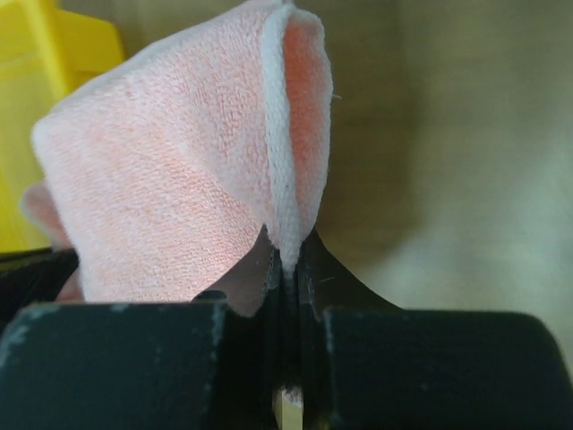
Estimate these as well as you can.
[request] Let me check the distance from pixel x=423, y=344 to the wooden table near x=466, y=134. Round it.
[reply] About 17 centimeters
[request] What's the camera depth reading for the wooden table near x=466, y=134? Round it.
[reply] About 18 centimeters
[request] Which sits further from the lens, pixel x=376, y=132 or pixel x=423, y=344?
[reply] Pixel x=376, y=132
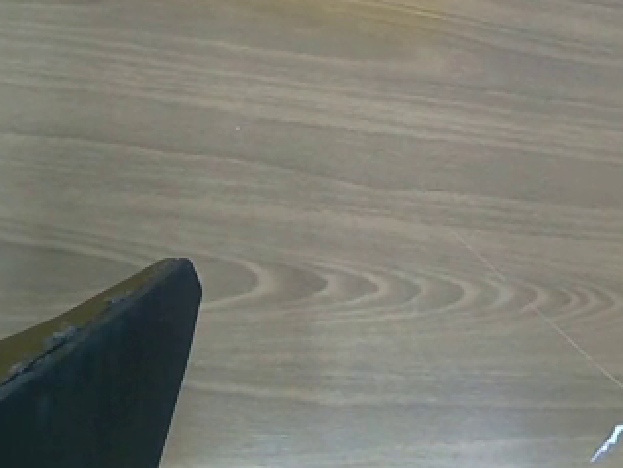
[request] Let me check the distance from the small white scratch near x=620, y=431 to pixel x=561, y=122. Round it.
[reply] About 18 centimeters
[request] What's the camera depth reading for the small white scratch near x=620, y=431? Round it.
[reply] About 42 centimeters
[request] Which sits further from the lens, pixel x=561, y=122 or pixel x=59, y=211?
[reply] Pixel x=561, y=122
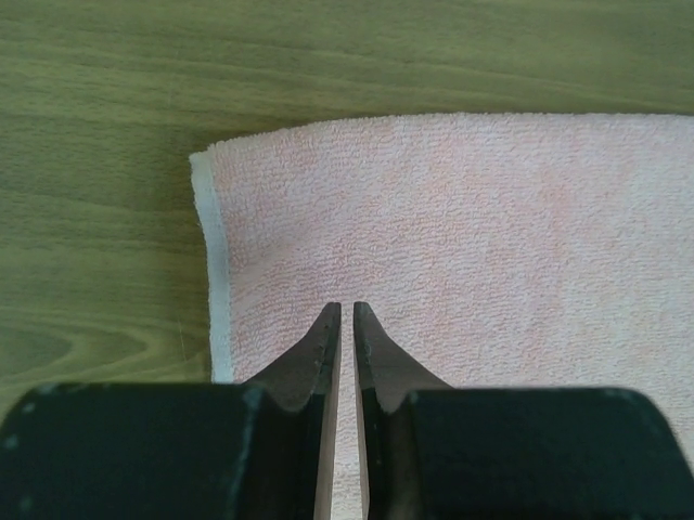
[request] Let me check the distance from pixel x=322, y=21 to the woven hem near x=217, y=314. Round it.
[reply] About 13 centimeters
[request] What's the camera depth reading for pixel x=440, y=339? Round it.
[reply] About 19 centimeters
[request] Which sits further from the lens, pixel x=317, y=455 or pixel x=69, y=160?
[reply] Pixel x=69, y=160
